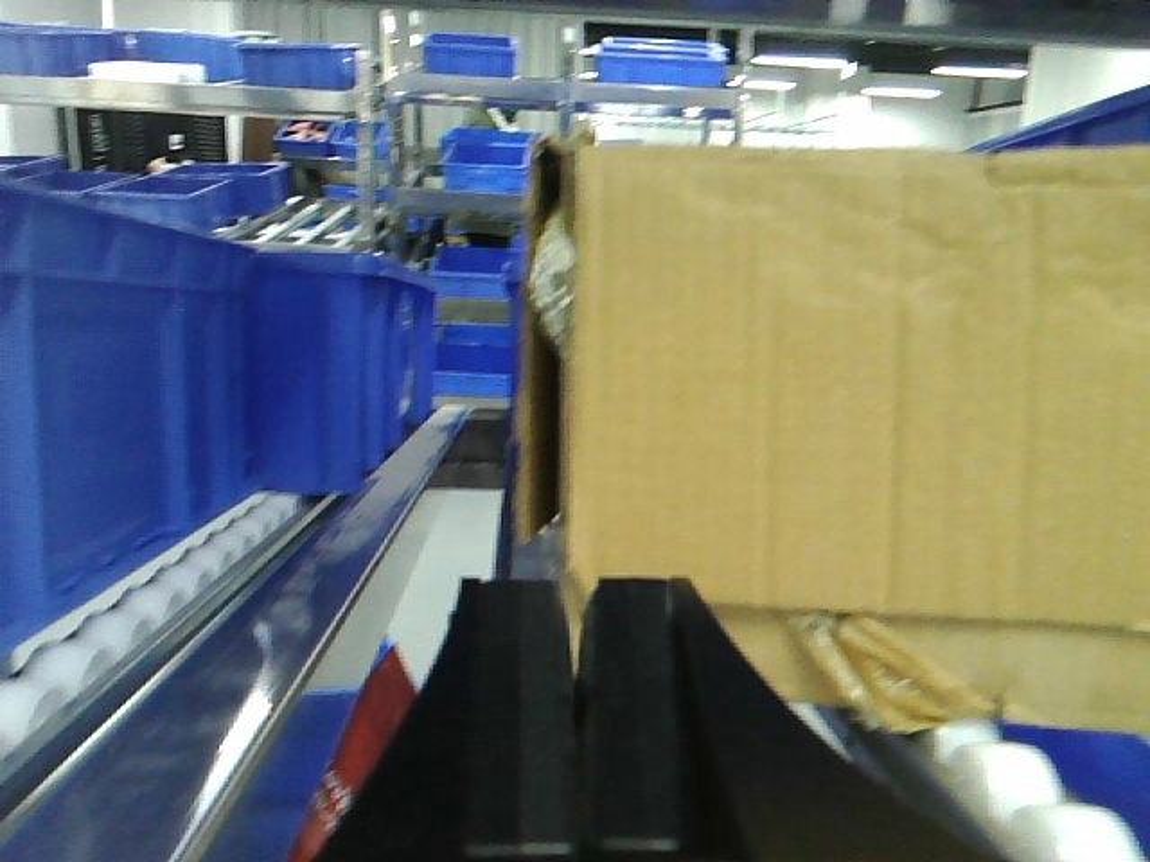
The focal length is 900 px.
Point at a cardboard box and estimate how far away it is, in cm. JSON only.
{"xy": [845, 378], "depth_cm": 30.4}
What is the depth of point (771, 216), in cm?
30.3
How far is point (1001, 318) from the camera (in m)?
0.301
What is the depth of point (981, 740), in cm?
31.0
